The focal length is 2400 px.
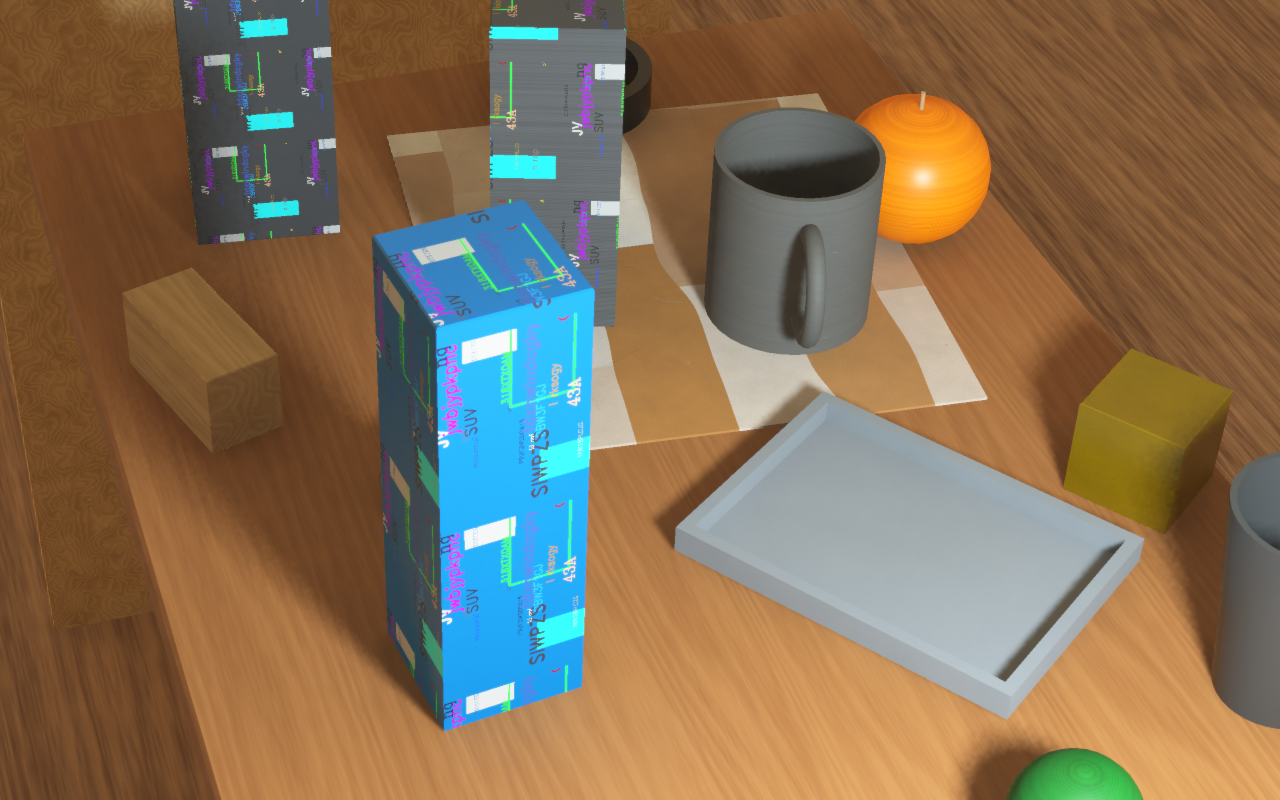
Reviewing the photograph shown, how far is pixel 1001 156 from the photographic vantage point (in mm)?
2661

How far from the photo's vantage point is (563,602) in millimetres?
1008

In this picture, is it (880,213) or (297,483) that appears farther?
(880,213)

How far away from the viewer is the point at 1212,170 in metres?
2.655

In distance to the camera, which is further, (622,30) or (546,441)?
(622,30)

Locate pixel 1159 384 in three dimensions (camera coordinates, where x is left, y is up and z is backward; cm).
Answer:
(-24.7, 0.7, -114.1)

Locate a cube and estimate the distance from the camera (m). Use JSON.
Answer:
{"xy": [1147, 440], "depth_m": 1.115}

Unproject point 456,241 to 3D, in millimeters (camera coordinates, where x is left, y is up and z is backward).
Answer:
(71, 61, -931)

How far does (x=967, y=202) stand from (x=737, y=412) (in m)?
0.187

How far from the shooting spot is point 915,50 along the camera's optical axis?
9.294 feet

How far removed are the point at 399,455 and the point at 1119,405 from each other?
357 millimetres

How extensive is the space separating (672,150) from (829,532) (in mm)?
335

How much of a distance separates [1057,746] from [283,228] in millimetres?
517

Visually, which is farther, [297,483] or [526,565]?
[297,483]

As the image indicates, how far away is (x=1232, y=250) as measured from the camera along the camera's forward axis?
253.6cm

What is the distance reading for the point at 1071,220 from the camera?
2.569m

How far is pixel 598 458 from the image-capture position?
1166 mm

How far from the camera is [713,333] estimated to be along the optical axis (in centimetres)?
124.5
